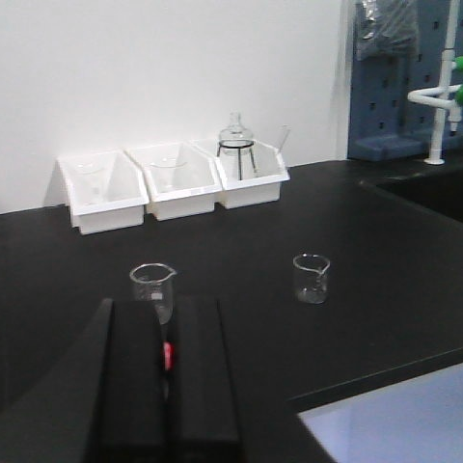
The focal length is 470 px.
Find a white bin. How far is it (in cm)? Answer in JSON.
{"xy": [105, 188], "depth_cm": 110.7}
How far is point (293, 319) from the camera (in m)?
0.65
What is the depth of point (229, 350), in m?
0.10
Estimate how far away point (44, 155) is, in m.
1.08
